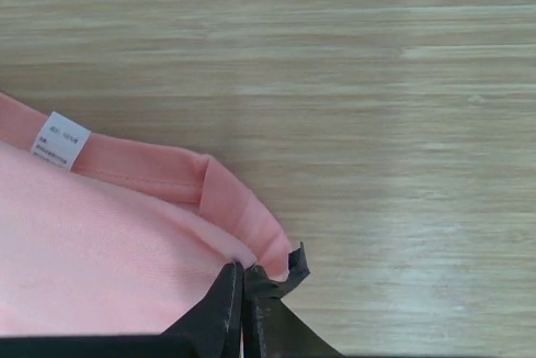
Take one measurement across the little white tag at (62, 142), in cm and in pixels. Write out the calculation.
Actual span ≈ 2.3 cm
Opposite edges: (40, 130), (79, 152)
Apparent span = sqrt((79 - 40)^2 + (152 - 130)^2) = 45 px
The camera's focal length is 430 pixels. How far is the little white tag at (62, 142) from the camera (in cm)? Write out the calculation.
Distance from the camera = focal length * actual span / apparent span = 430 * 2.3 / 45 = 22.0 cm
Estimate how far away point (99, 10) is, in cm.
21.3
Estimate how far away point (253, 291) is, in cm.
11.9
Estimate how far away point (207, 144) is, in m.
0.218
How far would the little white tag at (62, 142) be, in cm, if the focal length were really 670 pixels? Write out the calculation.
Distance from the camera = focal length * actual span / apparent span = 670 * 2.3 / 45 = 34.2 cm
